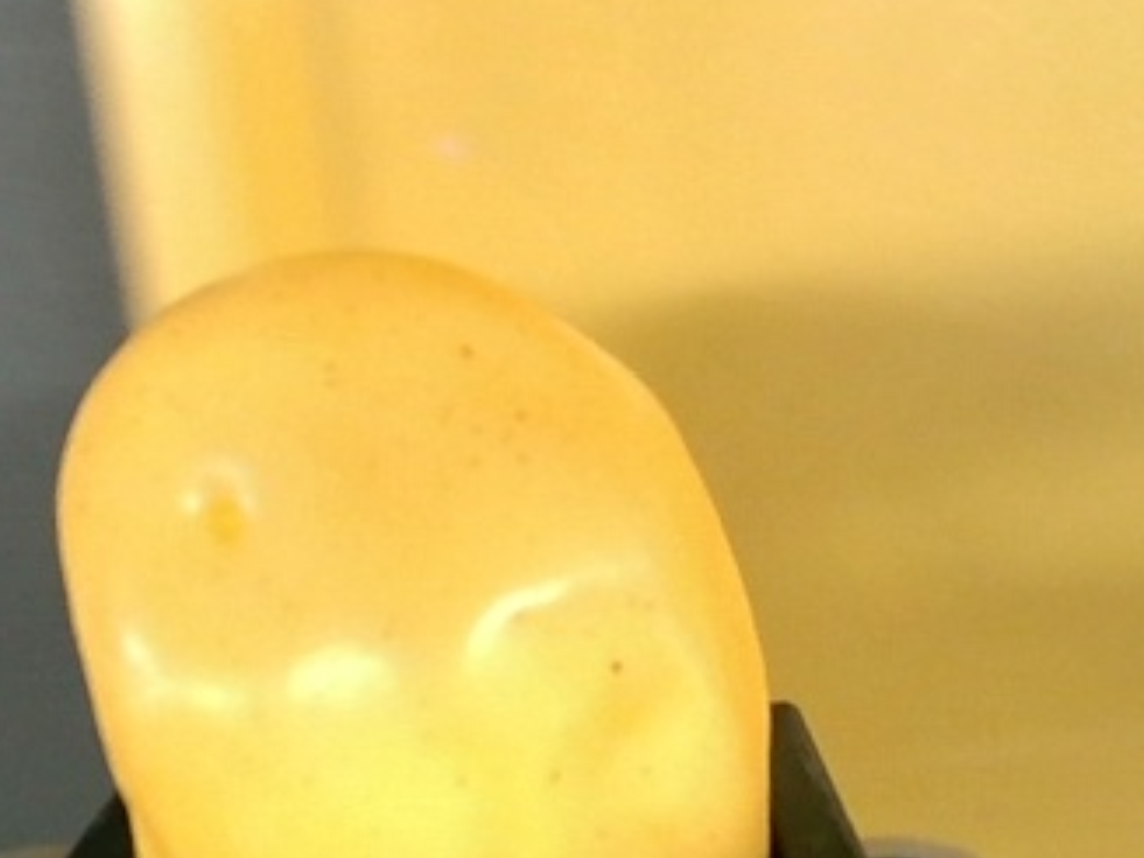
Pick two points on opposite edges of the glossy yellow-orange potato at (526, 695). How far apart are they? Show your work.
Actual span ≈ 6.2 cm
Endpoints: (92, 695), (767, 695)
Apparent span = 767 - 92 = 675 px
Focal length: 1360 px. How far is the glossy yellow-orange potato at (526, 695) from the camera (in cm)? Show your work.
Distance = focal length × actual span / apparent span = 1360 × 6.2 / 675 = 12.5 cm
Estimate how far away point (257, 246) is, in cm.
19.6
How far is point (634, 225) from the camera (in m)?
0.218
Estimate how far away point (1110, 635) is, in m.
0.236
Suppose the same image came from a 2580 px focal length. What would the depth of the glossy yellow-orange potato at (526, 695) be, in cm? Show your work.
Distance = focal length × actual span / apparent span = 2580 × 6.2 / 675 = 23.7 cm
